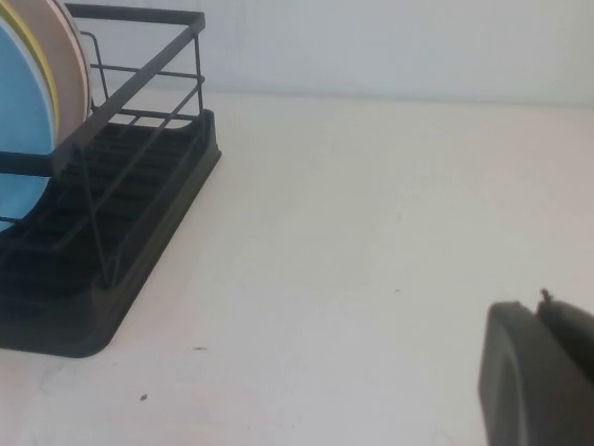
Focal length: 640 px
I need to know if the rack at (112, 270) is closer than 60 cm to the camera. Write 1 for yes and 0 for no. 1
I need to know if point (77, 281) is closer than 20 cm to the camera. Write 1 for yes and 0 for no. 0
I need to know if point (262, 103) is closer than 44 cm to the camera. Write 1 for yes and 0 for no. 0
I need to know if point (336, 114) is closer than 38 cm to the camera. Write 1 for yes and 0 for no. 0
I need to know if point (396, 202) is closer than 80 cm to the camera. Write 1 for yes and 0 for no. 1
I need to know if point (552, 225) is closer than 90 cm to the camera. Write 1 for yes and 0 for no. 1
